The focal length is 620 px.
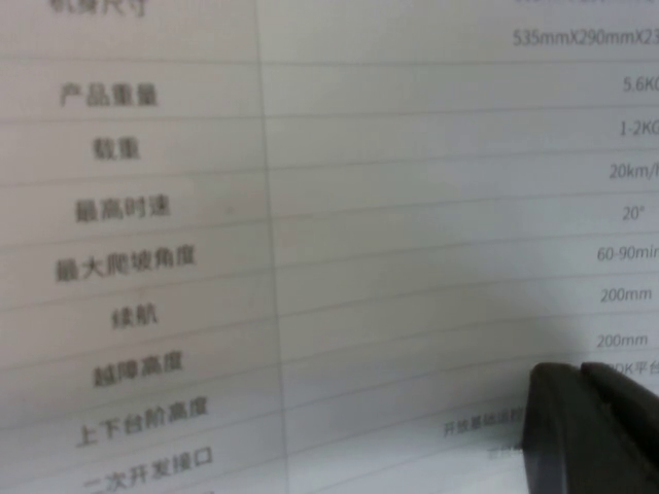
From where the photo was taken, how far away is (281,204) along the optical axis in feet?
0.317

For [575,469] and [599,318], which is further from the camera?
[599,318]

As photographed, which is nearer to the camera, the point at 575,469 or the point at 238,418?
the point at 575,469

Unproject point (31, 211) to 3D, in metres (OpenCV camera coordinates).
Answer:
(-0.041, -0.006, 0.088)

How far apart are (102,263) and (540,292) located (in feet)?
0.242

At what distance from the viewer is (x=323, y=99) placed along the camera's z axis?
96 millimetres

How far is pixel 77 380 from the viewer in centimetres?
9.3

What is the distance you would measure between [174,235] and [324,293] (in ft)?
0.084

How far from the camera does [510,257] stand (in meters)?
0.109

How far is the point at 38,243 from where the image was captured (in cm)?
8.8

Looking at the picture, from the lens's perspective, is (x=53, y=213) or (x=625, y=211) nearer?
(x=53, y=213)

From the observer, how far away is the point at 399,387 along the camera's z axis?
0.107 m

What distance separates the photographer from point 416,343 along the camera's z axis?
107 mm

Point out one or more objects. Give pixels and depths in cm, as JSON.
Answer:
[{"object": "printed table", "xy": [361, 207], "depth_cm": 10.0}]

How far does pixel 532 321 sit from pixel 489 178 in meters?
0.027

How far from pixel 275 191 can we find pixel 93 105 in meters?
0.028

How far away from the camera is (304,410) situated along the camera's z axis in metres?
0.103

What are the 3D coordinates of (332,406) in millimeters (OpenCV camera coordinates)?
(1, 25, 104)
